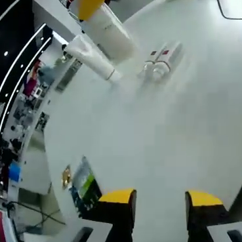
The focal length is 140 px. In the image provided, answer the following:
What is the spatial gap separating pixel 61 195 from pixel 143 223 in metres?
0.317

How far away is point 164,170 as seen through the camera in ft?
0.570

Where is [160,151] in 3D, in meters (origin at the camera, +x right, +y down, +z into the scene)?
(0.057, 0.045, 0.193)

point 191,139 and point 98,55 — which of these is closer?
point 191,139

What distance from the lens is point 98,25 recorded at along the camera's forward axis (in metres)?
0.137

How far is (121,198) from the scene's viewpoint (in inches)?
3.55

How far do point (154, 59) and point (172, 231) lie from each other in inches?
12.36

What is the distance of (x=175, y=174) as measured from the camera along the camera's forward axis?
0.523ft

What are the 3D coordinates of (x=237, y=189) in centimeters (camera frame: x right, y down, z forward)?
(11.9, 7.5, 9.6)

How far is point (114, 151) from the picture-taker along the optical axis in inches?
10.43

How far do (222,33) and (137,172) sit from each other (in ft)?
1.149

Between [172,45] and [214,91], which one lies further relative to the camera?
[172,45]

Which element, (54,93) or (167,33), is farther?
(54,93)

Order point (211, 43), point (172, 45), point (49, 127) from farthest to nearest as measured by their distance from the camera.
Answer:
point (49, 127)
point (172, 45)
point (211, 43)

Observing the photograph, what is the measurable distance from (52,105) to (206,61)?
2.389 m

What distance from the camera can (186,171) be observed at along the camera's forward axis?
0.495ft

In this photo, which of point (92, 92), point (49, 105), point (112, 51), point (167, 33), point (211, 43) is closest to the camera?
point (112, 51)

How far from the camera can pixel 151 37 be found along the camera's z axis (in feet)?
1.404

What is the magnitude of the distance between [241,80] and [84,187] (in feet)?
1.220

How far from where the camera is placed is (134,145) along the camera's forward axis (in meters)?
0.235

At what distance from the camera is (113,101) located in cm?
36.1

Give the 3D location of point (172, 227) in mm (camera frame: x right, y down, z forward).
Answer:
(54, 135, 127)
